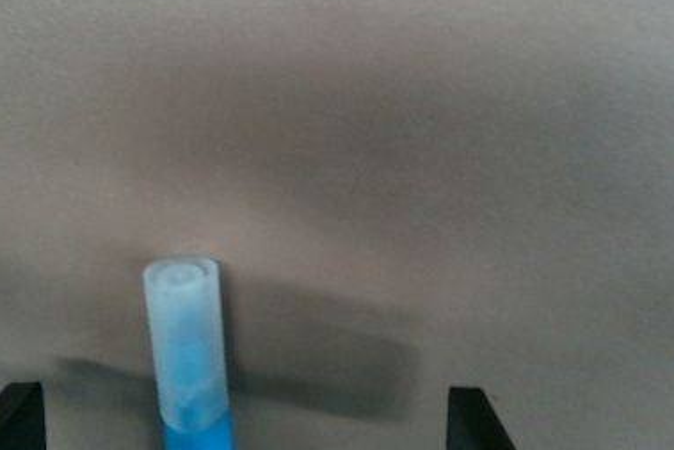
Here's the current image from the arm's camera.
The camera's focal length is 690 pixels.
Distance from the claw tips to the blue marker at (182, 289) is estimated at 0.038 meters.
